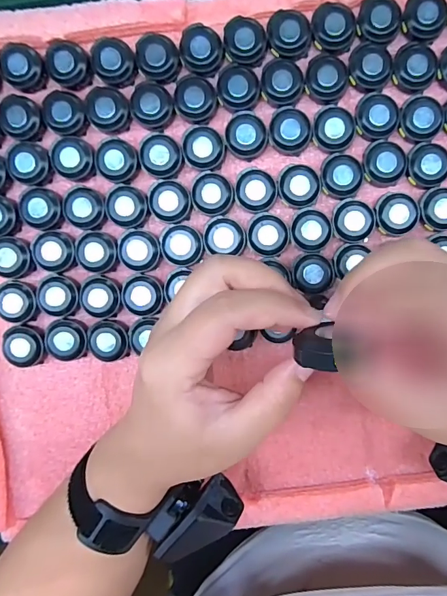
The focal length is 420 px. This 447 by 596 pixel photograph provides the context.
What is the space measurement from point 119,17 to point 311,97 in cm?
14.1

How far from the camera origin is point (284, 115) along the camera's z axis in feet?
0.927

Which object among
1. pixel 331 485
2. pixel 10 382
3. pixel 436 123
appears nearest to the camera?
pixel 436 123

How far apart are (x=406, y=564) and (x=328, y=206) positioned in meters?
0.300

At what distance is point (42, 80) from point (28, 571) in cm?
32.2

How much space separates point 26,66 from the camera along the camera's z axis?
1.015ft

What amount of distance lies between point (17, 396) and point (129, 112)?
0.223 metres

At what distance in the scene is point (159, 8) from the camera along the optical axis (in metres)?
0.295

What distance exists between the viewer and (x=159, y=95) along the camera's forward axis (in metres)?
0.297

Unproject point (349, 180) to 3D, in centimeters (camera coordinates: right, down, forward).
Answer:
(8.9, -8.0, 27.6)

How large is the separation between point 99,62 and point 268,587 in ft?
1.409

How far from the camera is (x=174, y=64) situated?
0.294m

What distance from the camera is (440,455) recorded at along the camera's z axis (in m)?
0.248

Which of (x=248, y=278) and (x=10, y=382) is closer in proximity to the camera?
(x=248, y=278)

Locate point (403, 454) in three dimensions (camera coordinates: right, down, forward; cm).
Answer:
(13.7, 11.7, 29.2)

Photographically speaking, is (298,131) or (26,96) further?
(26,96)

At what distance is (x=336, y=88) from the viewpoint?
277mm

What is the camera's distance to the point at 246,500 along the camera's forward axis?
0.304m

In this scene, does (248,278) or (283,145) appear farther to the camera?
(283,145)

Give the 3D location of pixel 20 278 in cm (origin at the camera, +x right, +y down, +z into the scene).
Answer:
(-13.9, -1.4, 32.1)

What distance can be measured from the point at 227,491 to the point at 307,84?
272 mm

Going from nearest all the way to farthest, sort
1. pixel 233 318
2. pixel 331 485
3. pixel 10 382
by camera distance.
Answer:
1. pixel 233 318
2. pixel 331 485
3. pixel 10 382

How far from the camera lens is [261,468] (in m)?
0.307
